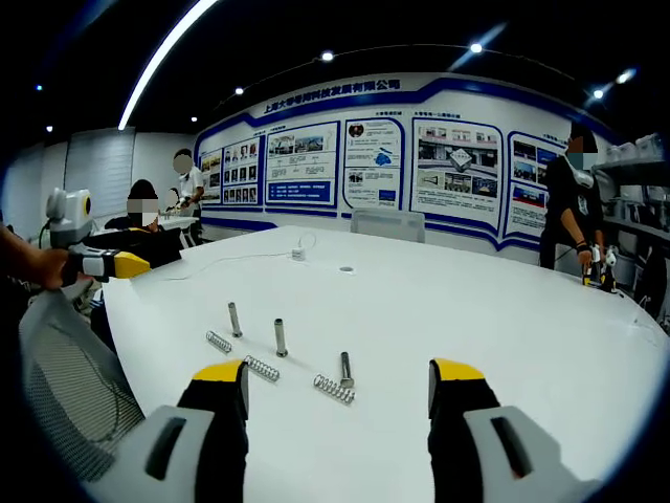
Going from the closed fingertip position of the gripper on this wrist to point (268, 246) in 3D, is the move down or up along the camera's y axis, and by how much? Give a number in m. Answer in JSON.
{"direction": "up", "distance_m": 0.113}

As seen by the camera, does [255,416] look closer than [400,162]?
Yes

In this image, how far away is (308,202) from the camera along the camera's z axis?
8.918 ft

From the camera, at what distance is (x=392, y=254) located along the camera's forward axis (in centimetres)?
84.8

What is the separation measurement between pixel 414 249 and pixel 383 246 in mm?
138

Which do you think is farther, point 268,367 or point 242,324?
point 242,324

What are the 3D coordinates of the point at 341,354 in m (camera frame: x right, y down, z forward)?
(0.004, 0.128, 0.277)

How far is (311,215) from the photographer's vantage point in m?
2.747

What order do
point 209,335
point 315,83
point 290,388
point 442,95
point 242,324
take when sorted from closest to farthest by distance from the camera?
1. point 290,388
2. point 209,335
3. point 242,324
4. point 442,95
5. point 315,83

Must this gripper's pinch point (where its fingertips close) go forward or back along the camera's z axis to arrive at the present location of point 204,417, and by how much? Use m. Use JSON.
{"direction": "back", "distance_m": 0.054}

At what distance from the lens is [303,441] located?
159 millimetres

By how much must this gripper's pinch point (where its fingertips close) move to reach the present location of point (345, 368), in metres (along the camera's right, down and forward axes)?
(0.005, 0.075, 0.127)

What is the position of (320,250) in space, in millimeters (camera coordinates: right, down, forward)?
(-69, -32, 839)

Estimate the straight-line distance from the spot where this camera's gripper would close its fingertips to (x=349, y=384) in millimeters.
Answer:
142

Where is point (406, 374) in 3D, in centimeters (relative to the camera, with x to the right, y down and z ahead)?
(9.0, 15.4, 25.6)

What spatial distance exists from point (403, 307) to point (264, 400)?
0.329 metres

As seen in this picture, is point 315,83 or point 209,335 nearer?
point 209,335

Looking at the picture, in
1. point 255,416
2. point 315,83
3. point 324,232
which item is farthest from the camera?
point 315,83

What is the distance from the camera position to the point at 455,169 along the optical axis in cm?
183.4

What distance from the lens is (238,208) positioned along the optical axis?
3391 mm

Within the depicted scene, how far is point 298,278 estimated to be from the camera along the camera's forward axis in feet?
1.873

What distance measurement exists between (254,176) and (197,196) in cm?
106.3

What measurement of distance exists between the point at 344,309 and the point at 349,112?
2520 mm

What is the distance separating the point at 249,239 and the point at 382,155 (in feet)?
5.818

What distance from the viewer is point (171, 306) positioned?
365 millimetres

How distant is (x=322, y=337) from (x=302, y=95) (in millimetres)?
3145

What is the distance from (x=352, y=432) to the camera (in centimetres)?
17.3
